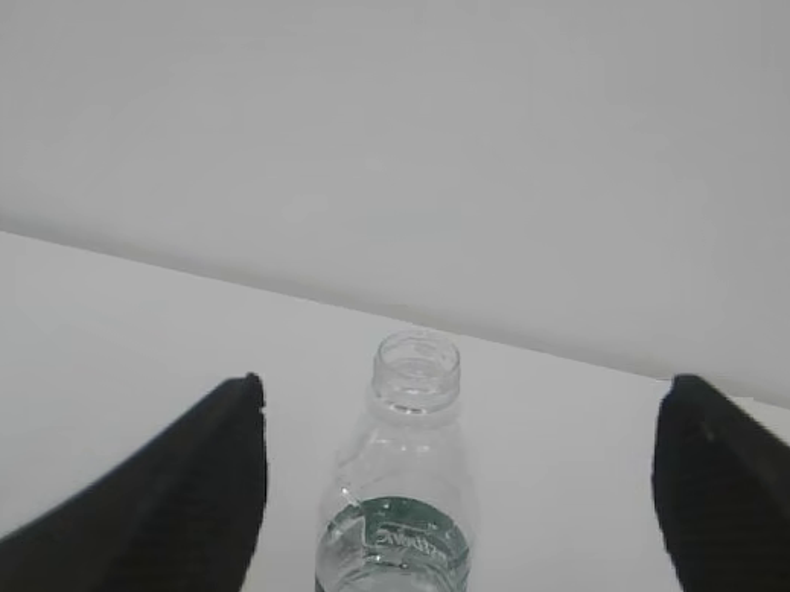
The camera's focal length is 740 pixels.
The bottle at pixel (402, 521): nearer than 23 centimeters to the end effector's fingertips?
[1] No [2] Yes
2
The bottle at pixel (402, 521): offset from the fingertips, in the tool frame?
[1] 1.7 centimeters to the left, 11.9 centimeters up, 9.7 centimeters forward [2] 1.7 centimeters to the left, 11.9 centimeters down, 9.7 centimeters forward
2
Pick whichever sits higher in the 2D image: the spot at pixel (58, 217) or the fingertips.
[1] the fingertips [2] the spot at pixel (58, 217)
2
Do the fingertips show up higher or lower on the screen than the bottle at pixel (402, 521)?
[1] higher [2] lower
1
